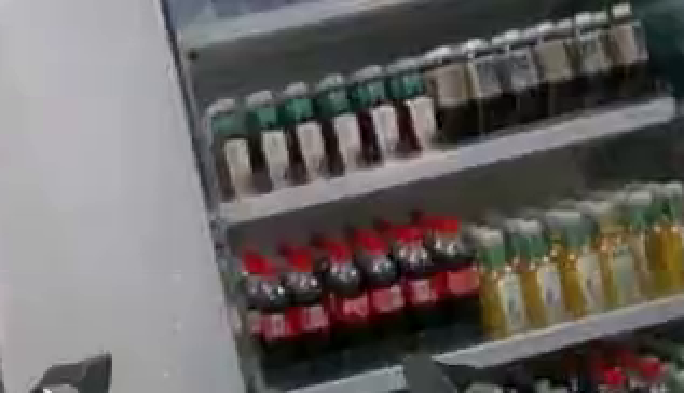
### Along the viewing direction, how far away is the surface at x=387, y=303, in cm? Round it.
134

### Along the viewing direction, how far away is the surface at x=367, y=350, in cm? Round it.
135

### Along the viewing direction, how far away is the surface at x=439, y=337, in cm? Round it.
138

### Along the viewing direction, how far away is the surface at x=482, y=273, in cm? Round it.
142

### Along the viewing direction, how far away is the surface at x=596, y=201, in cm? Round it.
152

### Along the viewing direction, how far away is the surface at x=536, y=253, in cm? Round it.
141

